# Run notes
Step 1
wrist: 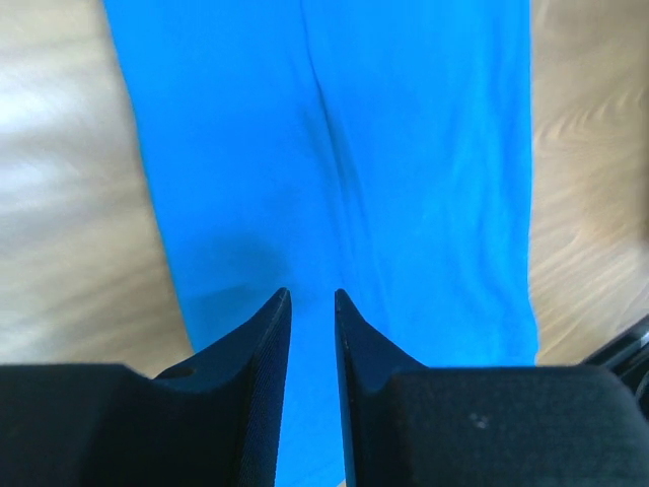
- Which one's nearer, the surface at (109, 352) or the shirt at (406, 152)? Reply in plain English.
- The surface at (109, 352), it seems.
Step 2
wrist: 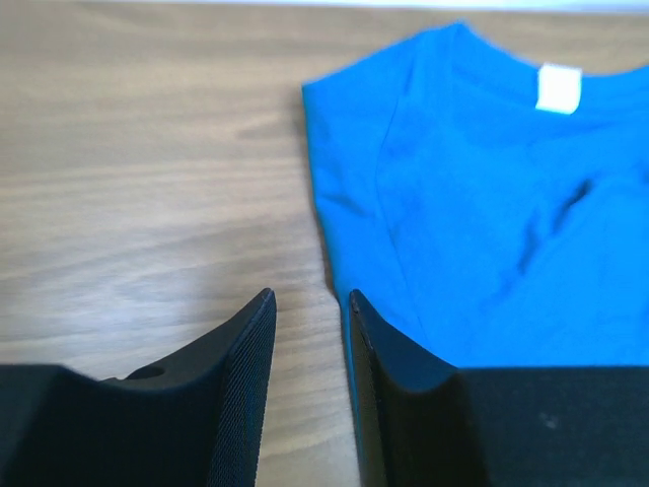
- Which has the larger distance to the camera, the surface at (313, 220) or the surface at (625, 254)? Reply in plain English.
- The surface at (625, 254), by depth.
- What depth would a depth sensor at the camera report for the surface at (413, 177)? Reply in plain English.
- Roughly 8.2 inches.
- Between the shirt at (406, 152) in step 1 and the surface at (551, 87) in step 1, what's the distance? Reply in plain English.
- Roughly 4.6 inches.
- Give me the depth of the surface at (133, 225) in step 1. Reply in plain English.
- Estimated at 6.2 inches.
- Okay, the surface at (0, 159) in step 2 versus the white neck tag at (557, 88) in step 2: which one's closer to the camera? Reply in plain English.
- Going with the surface at (0, 159) in step 2.
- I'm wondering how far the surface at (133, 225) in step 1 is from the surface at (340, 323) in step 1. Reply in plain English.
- Best guess: 3.9 inches.
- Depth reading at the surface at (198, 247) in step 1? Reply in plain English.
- The surface at (198, 247) in step 1 sits about 6.6 inches away.
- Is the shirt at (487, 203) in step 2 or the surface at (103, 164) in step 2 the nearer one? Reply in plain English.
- The surface at (103, 164) in step 2 is nearer.
